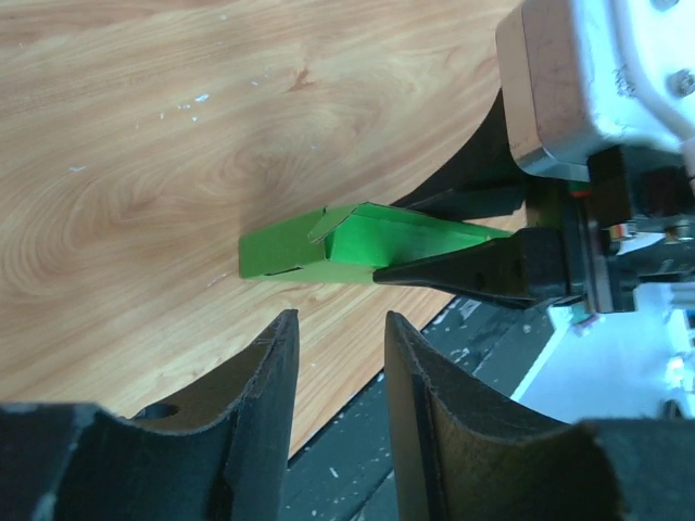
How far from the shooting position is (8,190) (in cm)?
20.2

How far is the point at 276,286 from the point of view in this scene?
0.940 ft

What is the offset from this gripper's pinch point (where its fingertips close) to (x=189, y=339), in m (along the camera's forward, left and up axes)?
(0.100, 0.082, -0.023)

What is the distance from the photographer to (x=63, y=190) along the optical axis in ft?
0.708

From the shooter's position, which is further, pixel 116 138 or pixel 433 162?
pixel 433 162

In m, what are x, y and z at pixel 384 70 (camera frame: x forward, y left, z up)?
(0.362, -0.029, 0.147)

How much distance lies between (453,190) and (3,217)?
19.4 cm

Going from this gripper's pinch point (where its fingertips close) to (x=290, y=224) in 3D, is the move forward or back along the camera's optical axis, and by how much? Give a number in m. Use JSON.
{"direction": "forward", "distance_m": 0.086}

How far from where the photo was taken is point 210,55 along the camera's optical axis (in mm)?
268

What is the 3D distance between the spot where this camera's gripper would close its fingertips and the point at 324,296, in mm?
162

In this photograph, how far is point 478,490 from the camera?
5.3 cm

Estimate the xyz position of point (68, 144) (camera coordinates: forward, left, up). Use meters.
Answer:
(0.218, 0.131, 0.054)

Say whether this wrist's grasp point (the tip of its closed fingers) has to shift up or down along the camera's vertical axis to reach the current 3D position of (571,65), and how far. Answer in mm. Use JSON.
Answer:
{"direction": "up", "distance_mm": 59}

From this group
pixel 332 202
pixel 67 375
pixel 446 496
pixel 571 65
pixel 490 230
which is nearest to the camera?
pixel 446 496

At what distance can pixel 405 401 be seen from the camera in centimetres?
9.5

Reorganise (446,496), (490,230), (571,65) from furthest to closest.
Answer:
(490,230), (571,65), (446,496)

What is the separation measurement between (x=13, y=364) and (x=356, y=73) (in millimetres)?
275

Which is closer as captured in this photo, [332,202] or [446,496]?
[446,496]

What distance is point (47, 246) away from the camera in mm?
210

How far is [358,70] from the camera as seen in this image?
0.344 metres

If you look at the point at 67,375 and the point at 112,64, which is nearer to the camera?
the point at 67,375

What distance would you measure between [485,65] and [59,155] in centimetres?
38.6

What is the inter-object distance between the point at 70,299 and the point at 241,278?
0.088 meters

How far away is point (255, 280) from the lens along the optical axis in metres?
0.278

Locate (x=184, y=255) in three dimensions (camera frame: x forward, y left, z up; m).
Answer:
(0.251, 0.088, 0.003)

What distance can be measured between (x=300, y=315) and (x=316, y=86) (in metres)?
0.154

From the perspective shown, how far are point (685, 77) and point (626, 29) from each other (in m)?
0.016
